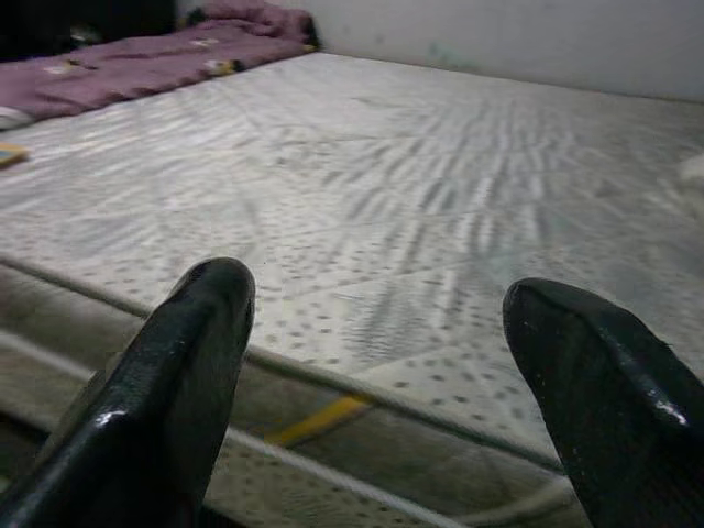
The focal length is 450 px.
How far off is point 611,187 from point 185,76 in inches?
35.84

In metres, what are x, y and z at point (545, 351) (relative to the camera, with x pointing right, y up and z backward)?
(0.037, -0.017, -0.085)

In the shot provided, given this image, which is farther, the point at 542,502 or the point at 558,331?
the point at 542,502

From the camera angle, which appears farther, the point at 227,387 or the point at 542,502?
the point at 542,502

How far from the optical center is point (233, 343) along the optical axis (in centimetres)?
8.9

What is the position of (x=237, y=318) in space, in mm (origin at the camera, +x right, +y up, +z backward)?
(-23, -11, -89)

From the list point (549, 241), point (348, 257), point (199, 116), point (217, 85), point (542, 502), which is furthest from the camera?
point (217, 85)

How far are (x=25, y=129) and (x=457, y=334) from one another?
2.518 ft

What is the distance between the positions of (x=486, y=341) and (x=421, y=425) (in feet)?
0.323

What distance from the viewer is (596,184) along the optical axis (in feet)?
2.254

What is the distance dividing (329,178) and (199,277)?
54.3 centimetres

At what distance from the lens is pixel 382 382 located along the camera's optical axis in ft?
1.052

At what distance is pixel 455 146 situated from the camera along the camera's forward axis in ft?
2.541

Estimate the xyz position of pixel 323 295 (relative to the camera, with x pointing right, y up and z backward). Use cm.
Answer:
(-2.7, -3.0, -39.7)

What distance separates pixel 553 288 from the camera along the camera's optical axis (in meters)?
0.090

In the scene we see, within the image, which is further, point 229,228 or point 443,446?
point 229,228

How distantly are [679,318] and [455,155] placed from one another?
416mm

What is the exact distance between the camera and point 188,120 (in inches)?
31.72

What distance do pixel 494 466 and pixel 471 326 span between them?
0.120 meters

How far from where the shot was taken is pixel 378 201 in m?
0.567

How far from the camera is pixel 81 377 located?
0.385 metres

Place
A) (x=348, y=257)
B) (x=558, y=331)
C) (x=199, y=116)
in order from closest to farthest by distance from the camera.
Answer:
(x=558, y=331)
(x=348, y=257)
(x=199, y=116)

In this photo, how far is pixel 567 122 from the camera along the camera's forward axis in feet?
3.241
